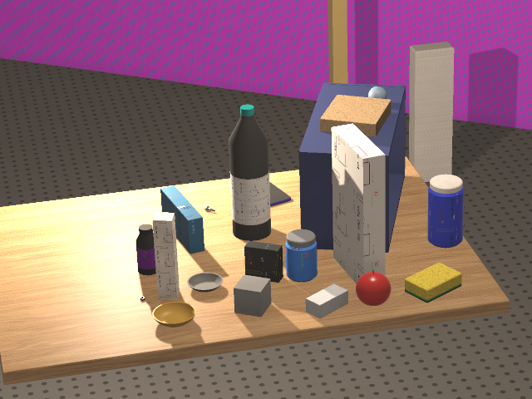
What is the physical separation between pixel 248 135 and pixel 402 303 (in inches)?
20.34

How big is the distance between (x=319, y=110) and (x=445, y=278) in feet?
1.786

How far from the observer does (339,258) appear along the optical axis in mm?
3640

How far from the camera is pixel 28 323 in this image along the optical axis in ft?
11.360

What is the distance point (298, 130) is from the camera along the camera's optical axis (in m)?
6.272

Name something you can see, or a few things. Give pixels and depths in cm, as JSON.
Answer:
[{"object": "block", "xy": [252, 295], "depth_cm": 344.0}, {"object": "bowl", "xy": [174, 313], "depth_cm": 347.1}]

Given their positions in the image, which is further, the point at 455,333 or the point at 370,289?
the point at 455,333

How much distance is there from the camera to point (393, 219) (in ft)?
12.521

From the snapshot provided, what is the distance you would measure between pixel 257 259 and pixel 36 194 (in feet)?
7.933

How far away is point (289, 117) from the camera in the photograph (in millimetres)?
6386

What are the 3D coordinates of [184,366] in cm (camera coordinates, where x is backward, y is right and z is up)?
(-480.3, -23.5, -48.5)

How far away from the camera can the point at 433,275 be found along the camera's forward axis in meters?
3.525

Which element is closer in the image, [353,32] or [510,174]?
[510,174]

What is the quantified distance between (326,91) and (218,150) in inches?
88.18

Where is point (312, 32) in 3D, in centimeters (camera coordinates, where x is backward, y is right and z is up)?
(-640.2, 18.1, 64.3)

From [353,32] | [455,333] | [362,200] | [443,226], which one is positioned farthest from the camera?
[353,32]

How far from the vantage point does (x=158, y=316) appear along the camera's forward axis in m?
3.453

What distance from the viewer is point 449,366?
4.758m
